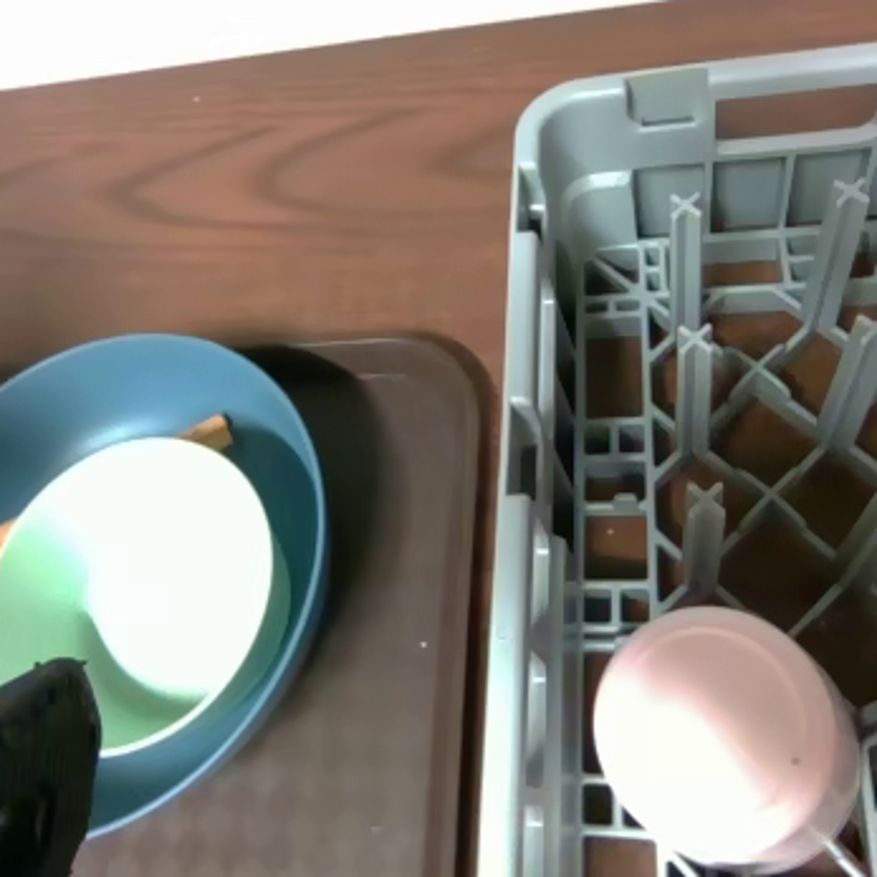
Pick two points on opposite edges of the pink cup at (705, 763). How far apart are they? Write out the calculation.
Real size ≈ 5.7 cm
Edges: (642, 823), (813, 662)
Apparent size = √((813 - 642)² + (823 - 662)²) = 235 px
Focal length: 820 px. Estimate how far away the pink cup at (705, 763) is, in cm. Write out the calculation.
Depth = focal length × real size / apparent size = 820 × 5.7 / 235 = 19.9 cm
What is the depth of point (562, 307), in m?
0.345
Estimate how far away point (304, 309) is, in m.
0.413
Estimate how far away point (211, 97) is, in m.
0.503
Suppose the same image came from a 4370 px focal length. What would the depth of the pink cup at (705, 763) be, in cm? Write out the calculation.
Depth = focal length × real size / apparent size = 4370 × 5.7 / 235 = 106.0 cm
